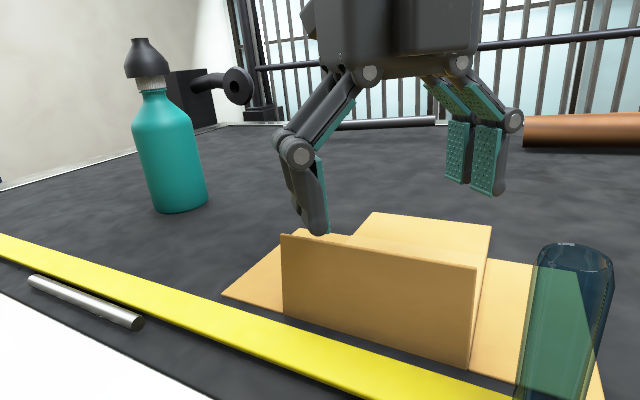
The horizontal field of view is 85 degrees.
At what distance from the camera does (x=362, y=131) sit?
2.911ft

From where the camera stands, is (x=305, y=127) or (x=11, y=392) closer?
(x=305, y=127)

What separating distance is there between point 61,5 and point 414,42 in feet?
10.25

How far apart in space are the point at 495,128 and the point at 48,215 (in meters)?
0.61

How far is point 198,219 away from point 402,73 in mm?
348

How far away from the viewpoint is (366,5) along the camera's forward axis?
0.17 metres

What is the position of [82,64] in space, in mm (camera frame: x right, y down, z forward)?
(-1724, -984, 2527)

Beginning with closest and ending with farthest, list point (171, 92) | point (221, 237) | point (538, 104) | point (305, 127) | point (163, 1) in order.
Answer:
point (305, 127) → point (221, 237) → point (538, 104) → point (171, 92) → point (163, 1)

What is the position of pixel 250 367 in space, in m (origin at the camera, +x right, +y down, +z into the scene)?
(-0.044, 0.107, 0.223)

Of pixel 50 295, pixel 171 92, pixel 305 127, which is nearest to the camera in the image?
pixel 305 127

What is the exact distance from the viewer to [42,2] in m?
2.28

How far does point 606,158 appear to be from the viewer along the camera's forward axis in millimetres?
526

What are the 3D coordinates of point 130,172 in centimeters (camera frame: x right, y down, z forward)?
(-39.2, -5.7, 72.1)

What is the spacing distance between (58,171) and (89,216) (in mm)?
398

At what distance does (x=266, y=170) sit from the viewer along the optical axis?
639 mm

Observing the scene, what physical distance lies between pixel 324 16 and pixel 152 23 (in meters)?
3.42

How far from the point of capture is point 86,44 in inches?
99.87

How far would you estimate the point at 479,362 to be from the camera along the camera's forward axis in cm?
20.6

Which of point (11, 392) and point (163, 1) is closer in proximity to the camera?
point (11, 392)

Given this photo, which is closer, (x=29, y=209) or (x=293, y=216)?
(x=293, y=216)

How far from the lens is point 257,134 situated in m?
0.99

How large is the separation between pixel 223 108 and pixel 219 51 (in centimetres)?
57.9

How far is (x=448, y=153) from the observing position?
0.27m
